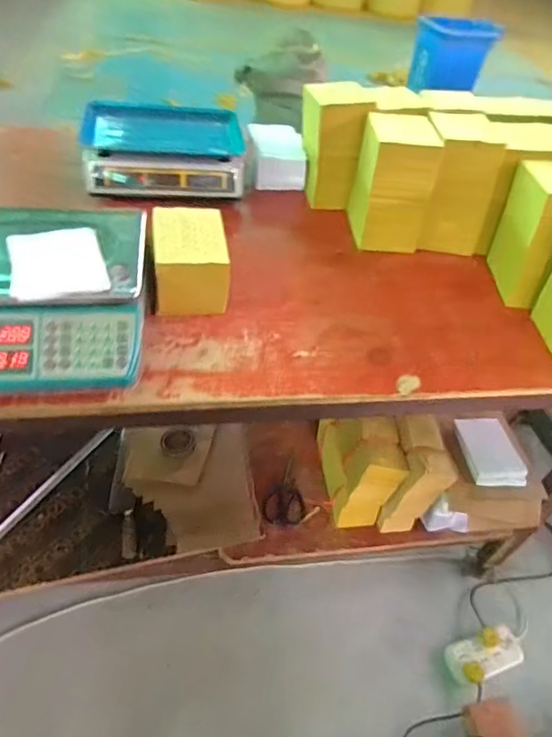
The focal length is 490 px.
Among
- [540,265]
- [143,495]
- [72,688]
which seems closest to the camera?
[540,265]

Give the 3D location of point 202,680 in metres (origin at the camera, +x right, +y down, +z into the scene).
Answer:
(-0.177, 0.753, 1.187)

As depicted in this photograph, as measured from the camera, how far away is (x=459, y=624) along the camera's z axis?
52.26 inches

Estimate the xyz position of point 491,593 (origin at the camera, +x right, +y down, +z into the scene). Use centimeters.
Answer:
(61.5, 64.0, 140.1)

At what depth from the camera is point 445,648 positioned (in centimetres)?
128.2

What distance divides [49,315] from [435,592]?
4.064 ft

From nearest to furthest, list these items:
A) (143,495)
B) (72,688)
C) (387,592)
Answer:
(143,495) → (72,688) → (387,592)

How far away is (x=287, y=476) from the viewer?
47.13 inches

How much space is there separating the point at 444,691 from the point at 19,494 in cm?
112.5

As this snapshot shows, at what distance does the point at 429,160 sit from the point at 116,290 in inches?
23.15

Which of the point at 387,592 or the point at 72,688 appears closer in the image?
the point at 72,688

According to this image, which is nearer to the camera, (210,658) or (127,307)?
(127,307)

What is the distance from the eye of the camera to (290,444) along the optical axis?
126.0cm

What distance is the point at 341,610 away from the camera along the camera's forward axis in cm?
129.0

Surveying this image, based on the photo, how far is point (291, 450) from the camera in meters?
1.249

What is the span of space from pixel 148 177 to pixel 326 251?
1.289ft

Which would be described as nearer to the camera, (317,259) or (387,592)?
(317,259)

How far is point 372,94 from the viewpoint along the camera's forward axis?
1032 millimetres

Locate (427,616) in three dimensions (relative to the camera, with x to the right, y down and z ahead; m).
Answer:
(0.404, 0.658, 1.307)

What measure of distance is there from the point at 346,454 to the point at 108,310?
2.183ft

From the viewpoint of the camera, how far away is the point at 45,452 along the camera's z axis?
3.979 ft

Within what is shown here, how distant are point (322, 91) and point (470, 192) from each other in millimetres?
365

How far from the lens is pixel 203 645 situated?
48.31 inches
